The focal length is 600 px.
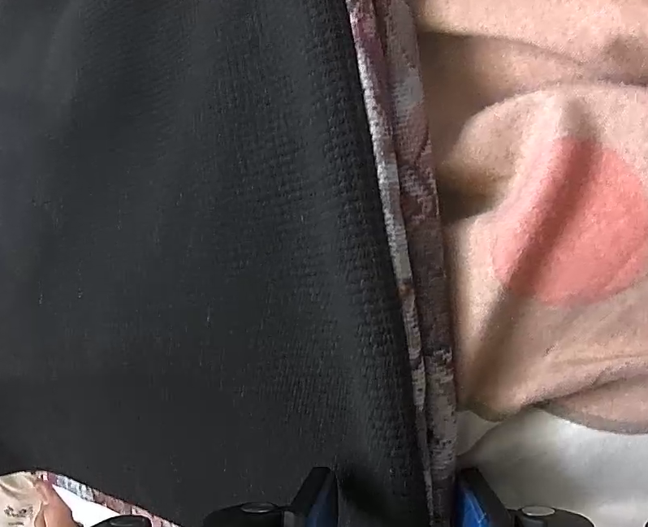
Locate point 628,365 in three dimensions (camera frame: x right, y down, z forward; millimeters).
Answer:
(66, 21, 118)

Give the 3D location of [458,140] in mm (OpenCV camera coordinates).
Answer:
(30, -29, 134)

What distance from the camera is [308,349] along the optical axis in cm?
13.1

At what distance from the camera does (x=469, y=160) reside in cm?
13.2

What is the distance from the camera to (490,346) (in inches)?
5.36

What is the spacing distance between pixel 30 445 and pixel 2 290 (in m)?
0.074

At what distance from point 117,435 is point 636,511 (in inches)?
6.53

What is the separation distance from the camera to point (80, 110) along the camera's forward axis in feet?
0.576

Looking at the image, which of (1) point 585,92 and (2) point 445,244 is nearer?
(1) point 585,92

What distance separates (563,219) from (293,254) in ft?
0.188

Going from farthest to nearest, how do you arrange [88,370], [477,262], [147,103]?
[88,370] > [147,103] > [477,262]

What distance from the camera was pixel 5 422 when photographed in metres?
0.263

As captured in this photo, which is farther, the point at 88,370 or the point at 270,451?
the point at 88,370

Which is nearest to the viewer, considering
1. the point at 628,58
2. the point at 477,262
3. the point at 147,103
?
the point at 628,58

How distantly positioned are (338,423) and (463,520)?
3.4 centimetres

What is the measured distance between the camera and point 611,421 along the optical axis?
12.7 cm

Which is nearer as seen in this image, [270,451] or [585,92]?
[585,92]

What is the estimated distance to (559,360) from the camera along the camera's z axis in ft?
0.426

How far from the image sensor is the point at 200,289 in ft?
0.493

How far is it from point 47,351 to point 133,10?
131mm

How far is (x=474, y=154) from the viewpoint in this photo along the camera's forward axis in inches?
5.16

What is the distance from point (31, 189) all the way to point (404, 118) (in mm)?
153

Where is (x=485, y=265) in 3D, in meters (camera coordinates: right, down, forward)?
(0.035, 0.000, 0.129)
